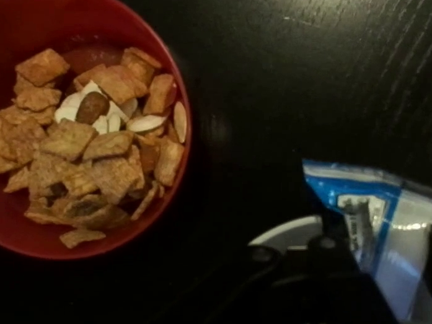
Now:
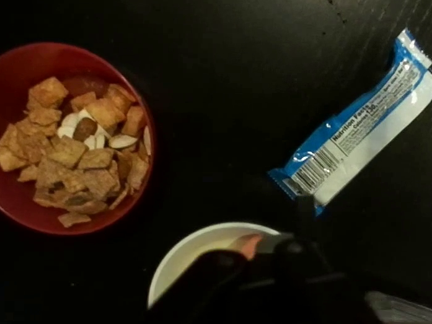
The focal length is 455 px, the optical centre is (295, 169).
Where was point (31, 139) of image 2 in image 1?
[20, 130]
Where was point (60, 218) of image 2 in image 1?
[62, 237]
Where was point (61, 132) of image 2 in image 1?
[60, 115]
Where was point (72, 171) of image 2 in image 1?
[76, 165]
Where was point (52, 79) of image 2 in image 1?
[48, 51]
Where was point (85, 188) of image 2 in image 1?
[95, 189]
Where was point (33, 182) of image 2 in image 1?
[25, 192]
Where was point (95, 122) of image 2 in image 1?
[106, 99]
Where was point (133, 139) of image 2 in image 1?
[160, 118]
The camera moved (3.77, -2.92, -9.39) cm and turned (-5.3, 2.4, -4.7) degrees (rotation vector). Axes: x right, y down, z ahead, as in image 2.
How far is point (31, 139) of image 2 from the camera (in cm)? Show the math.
Same point in image 1: (20, 130)
Lens distortion: small
Without the rotation = (20, 130) rotated by (5.3, -2.4, 4.7) degrees = (-5, 61)
Disparity in y = 61 - 139 = -78 px
Pixels from centre = 61 - 169 = -108 px
Depth = (focal length * move down - pixels from centre * move ahead) / disparity = (455 * (-2.92) - (-108) * (-9.39)) / (-78) = (-1328.6 - 1014.12) / (-78) = -2342.72 / (-78) = 30.0 cm
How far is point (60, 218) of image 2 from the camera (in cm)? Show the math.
Same point in image 1: (62, 237)
Lens distortion: small
Without the rotation = (62, 237) rotated by (5.3, -2.4, 4.7) degrees = (36, 175)
Disparity in y = 175 - 218 = -43 px
Pixels from centre = 175 - 169 = 6 px
Depth = (focal length * move down - pixels from centre * move ahead) / disparity = (455 * (-2.92) - 6 * (-9.39)) / (-43) = (-1328.6 - (-56.34)) / (-43) = -1272.26 / (-43) = 29.6 cm
